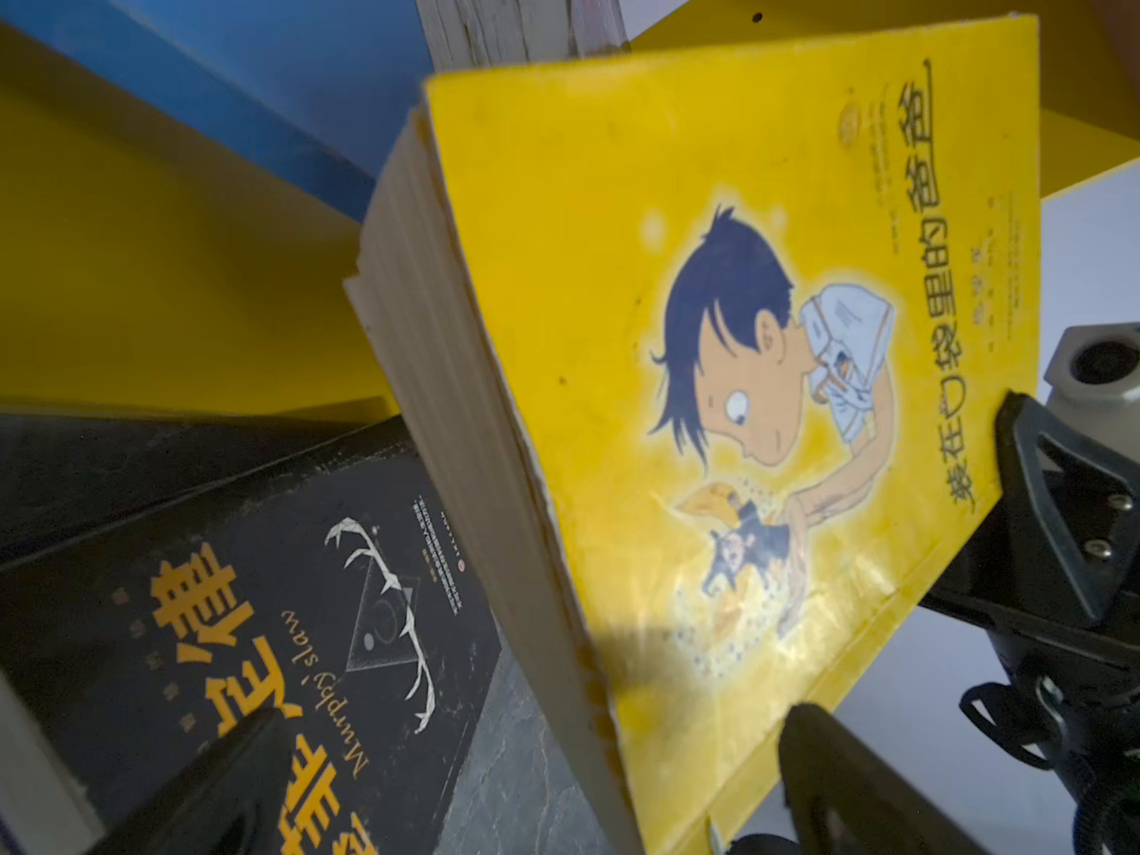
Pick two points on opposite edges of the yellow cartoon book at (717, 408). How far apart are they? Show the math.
Actual size ≈ 13.6 cm
Endpoints: (681, 51), (757, 802)
Size in the image = √((757 - 681)² + (802 - 51)²) = 755 px
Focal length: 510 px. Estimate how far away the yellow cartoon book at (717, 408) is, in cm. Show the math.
Depth = focal length · actual size / size in the image = 510 · 13.6 / 755 = 9.2 cm
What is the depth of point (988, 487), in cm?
17.0
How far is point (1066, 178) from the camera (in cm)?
25.3
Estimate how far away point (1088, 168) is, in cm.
25.1
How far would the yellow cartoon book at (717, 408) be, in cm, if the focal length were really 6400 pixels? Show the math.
Depth = focal length · actual size / size in the image = 6400 · 13.6 / 755 = 115.3 cm
